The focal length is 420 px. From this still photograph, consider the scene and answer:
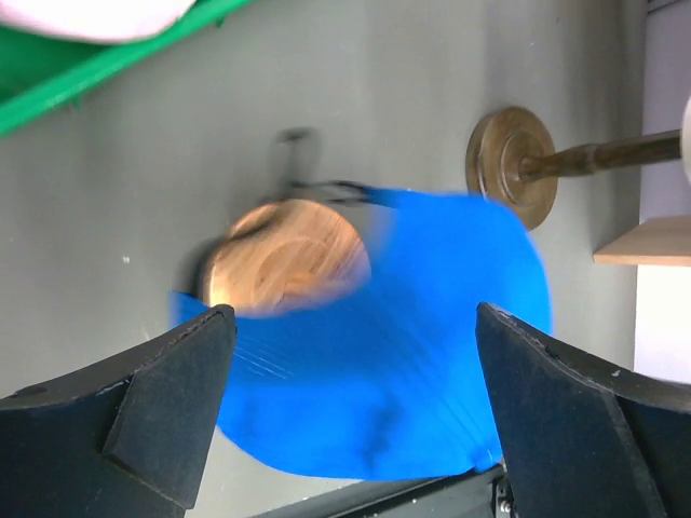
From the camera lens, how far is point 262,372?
18.4 centimetres

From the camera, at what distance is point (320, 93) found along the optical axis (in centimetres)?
39.0

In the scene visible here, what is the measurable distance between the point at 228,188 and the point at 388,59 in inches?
8.55

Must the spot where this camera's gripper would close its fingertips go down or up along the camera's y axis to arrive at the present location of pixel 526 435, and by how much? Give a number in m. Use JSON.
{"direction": "down", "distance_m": 0.025}

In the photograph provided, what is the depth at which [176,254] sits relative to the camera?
0.33 meters

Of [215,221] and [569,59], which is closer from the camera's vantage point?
[215,221]

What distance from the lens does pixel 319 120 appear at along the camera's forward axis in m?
0.39

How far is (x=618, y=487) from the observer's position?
6.9 cm

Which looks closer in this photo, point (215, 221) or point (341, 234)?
point (215, 221)

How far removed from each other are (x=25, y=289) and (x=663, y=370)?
878mm

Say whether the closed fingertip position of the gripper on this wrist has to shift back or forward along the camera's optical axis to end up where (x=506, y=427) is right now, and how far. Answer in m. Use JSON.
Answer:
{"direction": "back", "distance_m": 0.030}

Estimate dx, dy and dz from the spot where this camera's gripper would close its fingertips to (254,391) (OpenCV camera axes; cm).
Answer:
(-4.4, 3.9, 3.6)

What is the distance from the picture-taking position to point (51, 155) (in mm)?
283

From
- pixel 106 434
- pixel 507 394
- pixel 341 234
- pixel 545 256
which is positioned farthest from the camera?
pixel 545 256

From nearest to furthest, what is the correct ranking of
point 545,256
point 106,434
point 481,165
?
point 106,434, point 481,165, point 545,256

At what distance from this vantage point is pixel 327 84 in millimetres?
393

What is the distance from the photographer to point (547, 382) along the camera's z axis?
9.3 centimetres

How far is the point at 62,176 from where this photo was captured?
11.30 inches

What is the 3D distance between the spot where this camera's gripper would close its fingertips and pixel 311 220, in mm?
225

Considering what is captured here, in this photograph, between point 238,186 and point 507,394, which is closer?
point 507,394

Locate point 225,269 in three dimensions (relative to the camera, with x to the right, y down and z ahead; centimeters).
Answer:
(-9.8, 0.7, 32.8)

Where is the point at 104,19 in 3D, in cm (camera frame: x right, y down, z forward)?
(-12.6, -12.2, 21.3)

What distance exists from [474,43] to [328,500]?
528 millimetres

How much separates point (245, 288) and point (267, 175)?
0.10 meters

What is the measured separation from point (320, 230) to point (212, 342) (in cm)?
24.8

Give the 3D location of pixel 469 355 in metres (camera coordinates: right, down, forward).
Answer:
(0.050, 0.040, 0.178)

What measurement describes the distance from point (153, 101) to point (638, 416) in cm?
34.8
